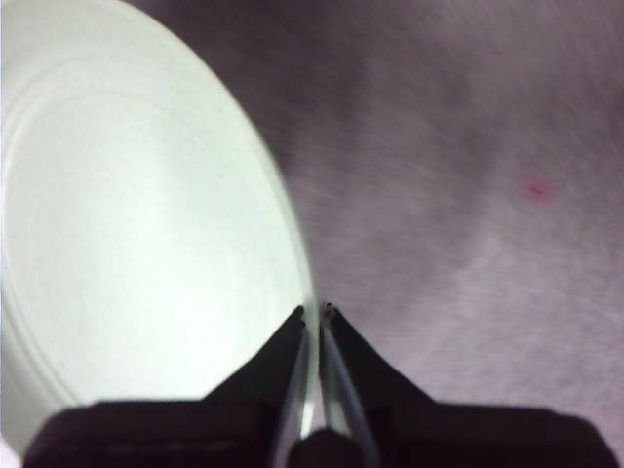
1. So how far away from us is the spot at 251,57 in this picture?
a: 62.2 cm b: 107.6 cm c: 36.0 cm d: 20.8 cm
d
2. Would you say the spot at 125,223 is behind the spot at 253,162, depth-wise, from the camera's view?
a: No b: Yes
b
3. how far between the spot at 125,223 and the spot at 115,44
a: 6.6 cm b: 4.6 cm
a
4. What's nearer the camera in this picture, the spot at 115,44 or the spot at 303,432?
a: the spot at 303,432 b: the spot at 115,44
a
